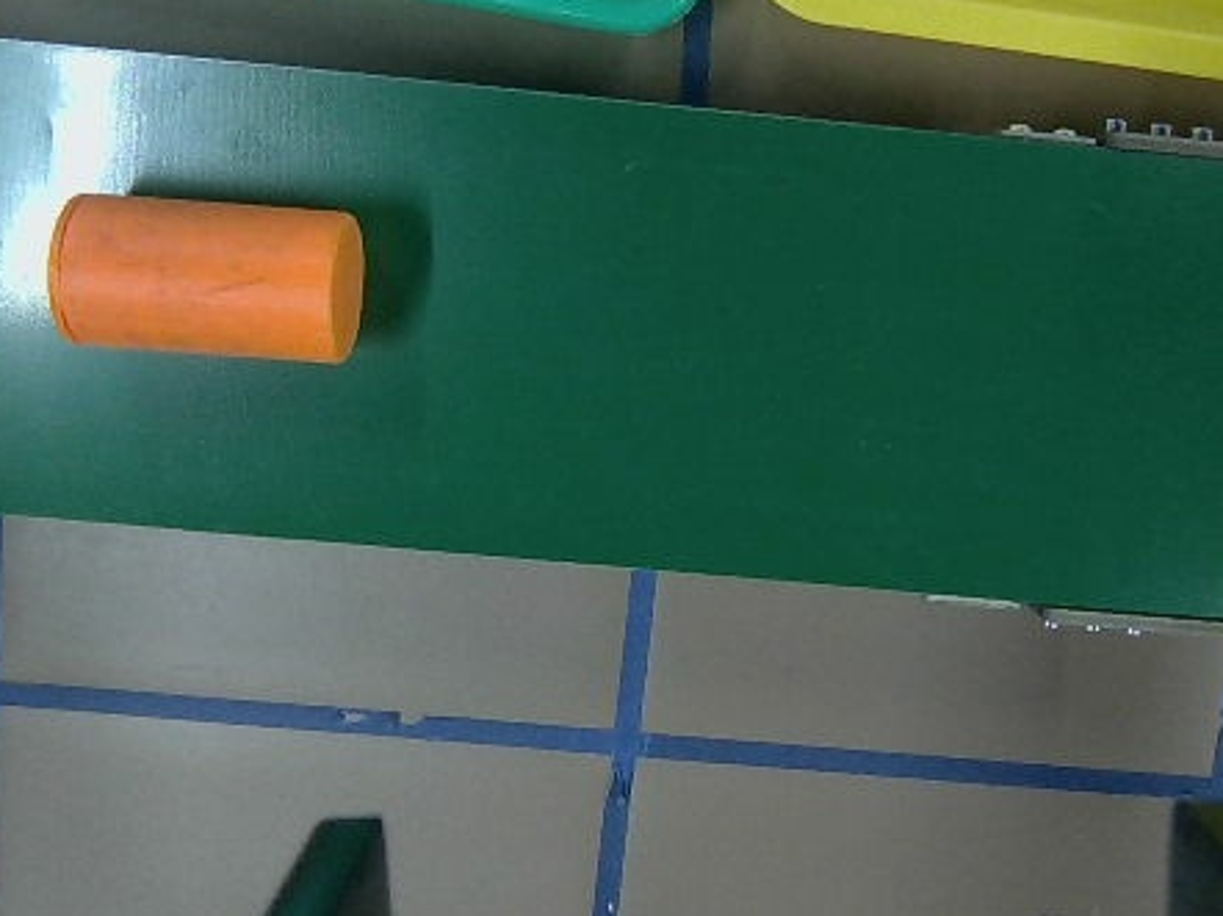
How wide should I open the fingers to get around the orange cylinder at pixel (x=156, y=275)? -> roughly 4.5 cm
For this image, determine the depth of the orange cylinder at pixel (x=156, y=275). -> roughly 37.8 cm
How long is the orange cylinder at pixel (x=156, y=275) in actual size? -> roughly 9.0 cm
